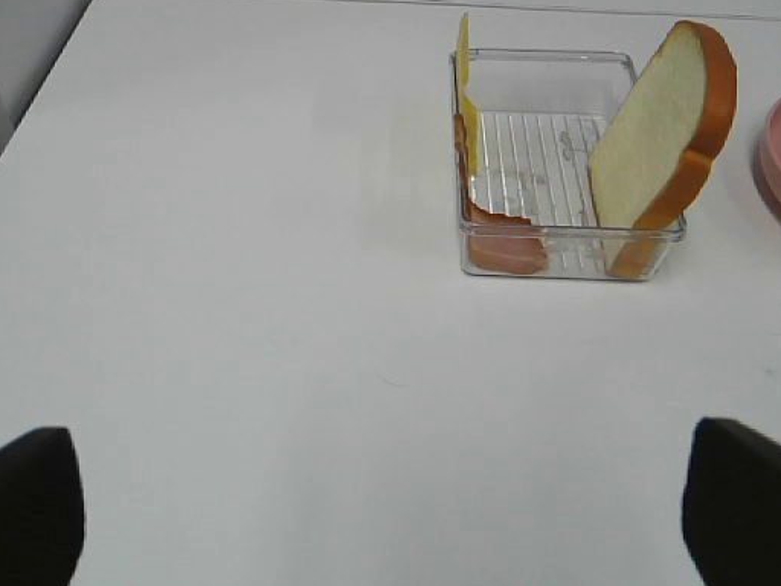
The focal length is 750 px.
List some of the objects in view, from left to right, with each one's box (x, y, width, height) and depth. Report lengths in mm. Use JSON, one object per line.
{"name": "clear plastic basket", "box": [453, 49, 233, 232], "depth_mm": 520}
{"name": "bread slice", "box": [590, 20, 147, 258], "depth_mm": 440}

